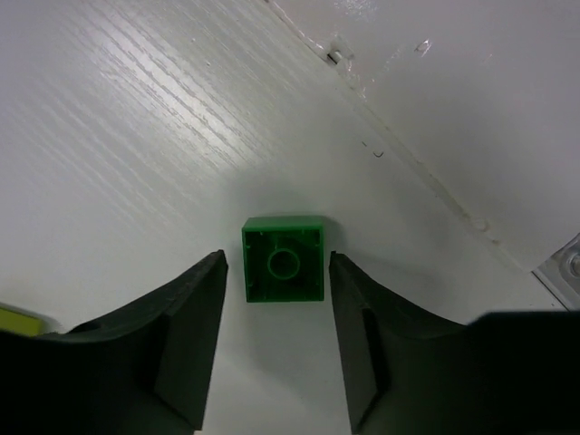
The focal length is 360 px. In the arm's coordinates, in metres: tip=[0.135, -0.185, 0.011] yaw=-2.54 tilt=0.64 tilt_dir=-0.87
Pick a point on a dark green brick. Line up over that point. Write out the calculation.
Dark green brick: pixel (283, 259)
Going straight down, the gripper lands at: (277, 262)
Error right in the image ≈ 0.003 m
Error up in the image ≈ 0.003 m
Image right, in the arm's axes = (cos(yaw), sin(yaw)) = (cos(-2.54), sin(-2.54)) = (-0.824, -0.566)
Image up, in the arm's axes = (-sin(yaw), cos(yaw)) = (0.566, -0.824)
Move = error right * image right + error up * image up = 0.003 * (-0.824, -0.566) + 0.003 * (0.566, -0.824) = (-0.001, -0.004) m
Target = tip + move = (0.135, -0.185) + (-0.001, -0.004) = (0.134, -0.189) m
Distance to move = sqrt((-0.001)^2 + (-0.004)^2) = 0.004 m
Already lined up (within 0.02 m)? 0.004 < 0.02, so yes
